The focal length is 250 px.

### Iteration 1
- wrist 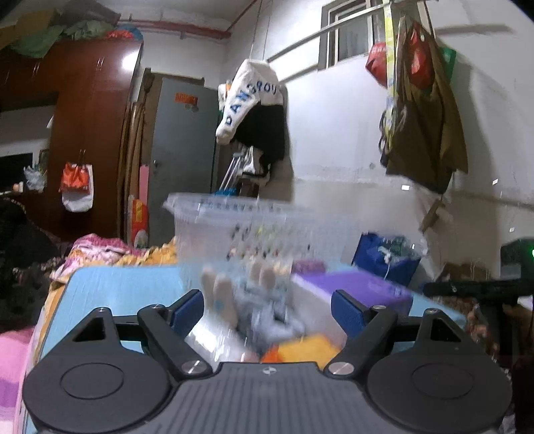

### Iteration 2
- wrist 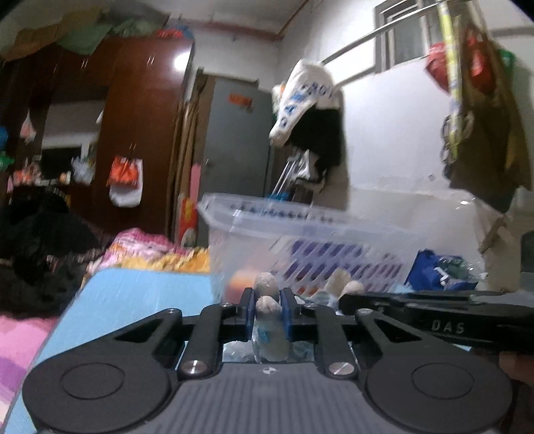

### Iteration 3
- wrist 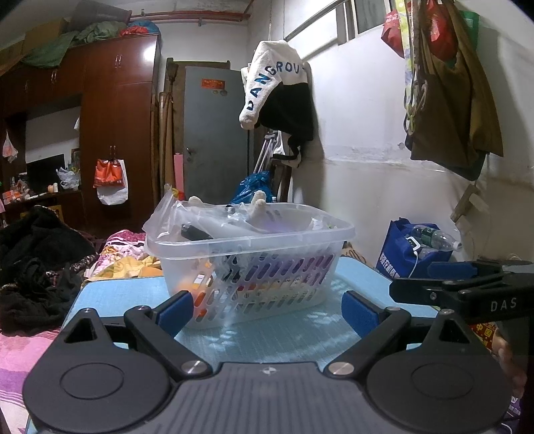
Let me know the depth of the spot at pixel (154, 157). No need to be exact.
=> Maybe 7ft.
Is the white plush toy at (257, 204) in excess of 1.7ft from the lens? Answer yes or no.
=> no
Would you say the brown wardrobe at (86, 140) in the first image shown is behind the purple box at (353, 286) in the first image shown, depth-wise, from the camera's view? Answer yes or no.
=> yes
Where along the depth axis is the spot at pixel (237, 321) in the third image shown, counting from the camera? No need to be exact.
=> It's 1ft away.
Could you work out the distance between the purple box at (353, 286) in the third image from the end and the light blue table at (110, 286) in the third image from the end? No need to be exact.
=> About 1ft, straight-line.
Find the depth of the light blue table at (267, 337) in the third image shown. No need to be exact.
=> Close to 1ft.
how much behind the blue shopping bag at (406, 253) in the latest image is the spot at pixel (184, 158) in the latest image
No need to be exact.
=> Approximately 6ft.
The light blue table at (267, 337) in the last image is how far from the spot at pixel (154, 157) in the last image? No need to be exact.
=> roughly 8ft
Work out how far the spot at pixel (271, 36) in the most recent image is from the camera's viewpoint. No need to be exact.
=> It's 6ft away.
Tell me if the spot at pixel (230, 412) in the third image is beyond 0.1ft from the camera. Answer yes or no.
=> yes
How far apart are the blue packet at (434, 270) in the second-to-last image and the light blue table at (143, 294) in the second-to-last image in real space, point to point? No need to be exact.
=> Estimated: 3ft.
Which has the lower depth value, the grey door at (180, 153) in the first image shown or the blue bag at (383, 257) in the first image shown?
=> The blue bag is the nearer one.
